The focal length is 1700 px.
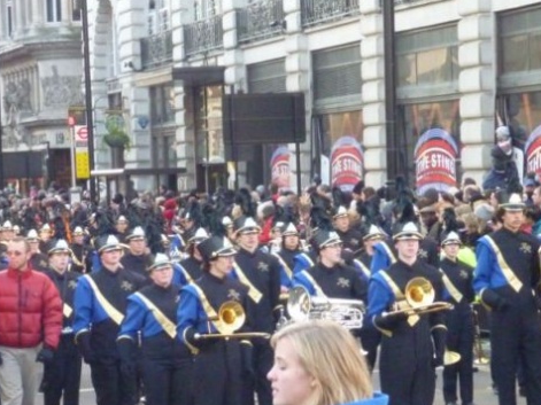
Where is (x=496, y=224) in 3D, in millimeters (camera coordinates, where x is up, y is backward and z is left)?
(-207, -16106, -2154)

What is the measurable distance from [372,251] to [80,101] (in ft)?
157

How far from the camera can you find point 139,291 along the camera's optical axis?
13.9 metres

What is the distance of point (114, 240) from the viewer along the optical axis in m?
15.3

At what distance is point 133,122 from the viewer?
51.2 metres

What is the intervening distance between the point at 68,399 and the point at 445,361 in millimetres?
3513

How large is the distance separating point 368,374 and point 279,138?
85.0 feet

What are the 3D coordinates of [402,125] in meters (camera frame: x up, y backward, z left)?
(1.53, -33.73, -2.63)

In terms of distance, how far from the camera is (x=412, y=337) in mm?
12608

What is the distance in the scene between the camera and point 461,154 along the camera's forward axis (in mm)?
30367

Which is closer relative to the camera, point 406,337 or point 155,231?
point 406,337

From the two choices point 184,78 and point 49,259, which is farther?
point 184,78

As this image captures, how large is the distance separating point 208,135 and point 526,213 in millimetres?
27425

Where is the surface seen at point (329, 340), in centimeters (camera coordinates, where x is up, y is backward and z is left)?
(-39, -483, -17)

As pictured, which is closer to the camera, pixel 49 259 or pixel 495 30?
pixel 49 259

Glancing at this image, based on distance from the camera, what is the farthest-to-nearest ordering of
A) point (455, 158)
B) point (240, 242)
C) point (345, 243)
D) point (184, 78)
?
1. point (184, 78)
2. point (455, 158)
3. point (345, 243)
4. point (240, 242)

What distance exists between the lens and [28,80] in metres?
65.9

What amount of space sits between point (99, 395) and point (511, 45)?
52.1ft

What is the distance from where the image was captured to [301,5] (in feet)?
125

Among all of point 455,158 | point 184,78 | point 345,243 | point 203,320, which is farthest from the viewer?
point 184,78

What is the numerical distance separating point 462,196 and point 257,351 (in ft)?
27.9

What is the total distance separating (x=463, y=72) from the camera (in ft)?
99.1

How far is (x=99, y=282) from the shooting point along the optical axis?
15126mm
